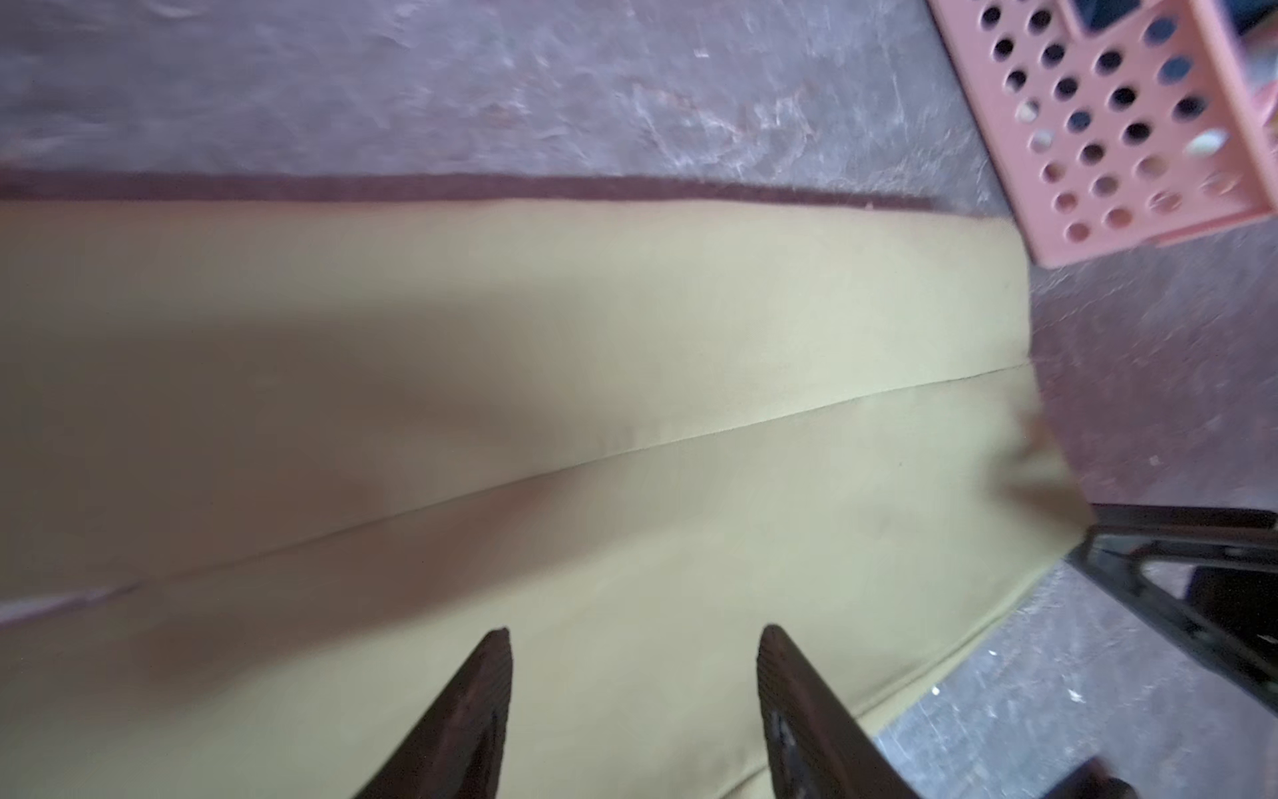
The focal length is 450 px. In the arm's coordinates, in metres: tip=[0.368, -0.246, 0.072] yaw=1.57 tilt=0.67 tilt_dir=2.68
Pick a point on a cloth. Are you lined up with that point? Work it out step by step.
Cloth: at (628, 431)
Spot straight below the gripper: (580, 583)
Gap right in the picture ≈ 0.014 m
Gap up in the picture ≈ 0.046 m
Picture right, in the arm's axes = (cos(yaw), sin(yaw)) = (cos(1.57), sin(1.57)) = (0.001, 1.000)
Picture up, in the arm's axes = (-sin(yaw), cos(yaw)) = (-1.000, 0.001)
Move = gap right · picture right + gap up · picture up = 0.014 · (0.001, 1.000) + 0.046 · (-1.000, 0.001) = (-0.046, 0.014) m
Goal = tip + move = (0.368, -0.246) + (-0.046, 0.014) = (0.322, -0.232) m
Length of the move = √((-0.046)² + 0.014²) = 0.048 m
Lined up (within 0.02 m)? 0.048 ≥ 0.02, so no
